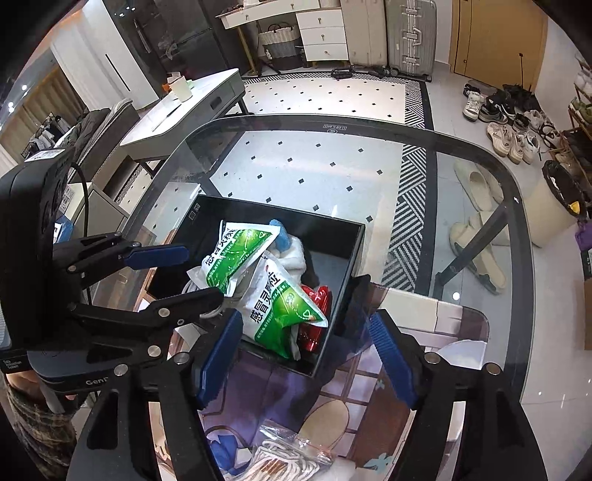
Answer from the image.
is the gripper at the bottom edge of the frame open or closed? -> Open
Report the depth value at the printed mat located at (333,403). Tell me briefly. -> The range from the camera to the printed mat located at (333,403) is 7.2 in.
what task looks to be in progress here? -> Sorting items on a table
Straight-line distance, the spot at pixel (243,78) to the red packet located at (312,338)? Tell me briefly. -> Straight-line distance, the spot at pixel (243,78) to the red packet located at (312,338): 90.4 in.
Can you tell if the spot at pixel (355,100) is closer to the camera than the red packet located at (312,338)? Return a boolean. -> False
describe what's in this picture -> Two grippers with blue-padded fingers are at a glass-topped table holding a black bin of packets and a bagged white cable, with shoes and furniture in the room behind.
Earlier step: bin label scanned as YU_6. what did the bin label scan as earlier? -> YU_6
